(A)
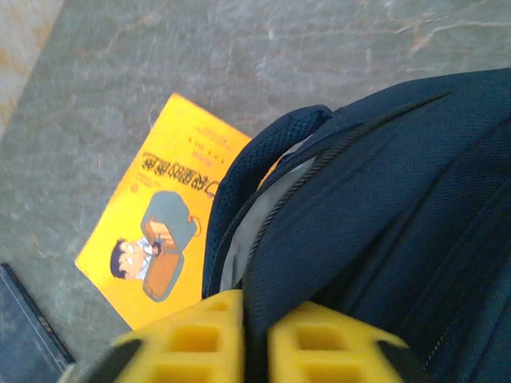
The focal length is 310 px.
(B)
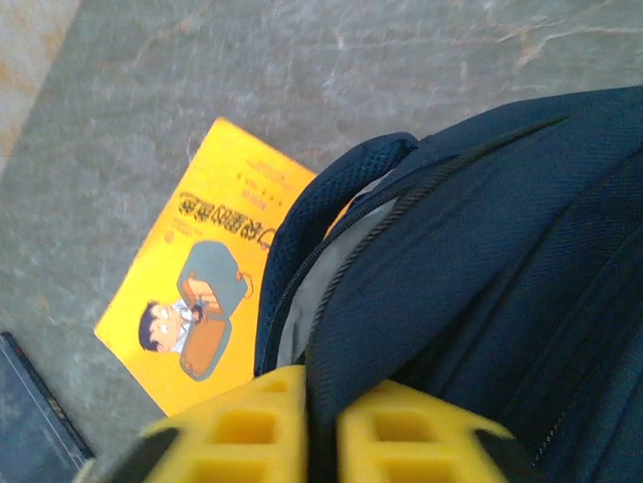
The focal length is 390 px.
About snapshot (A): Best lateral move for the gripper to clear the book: right.
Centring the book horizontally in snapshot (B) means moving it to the right.
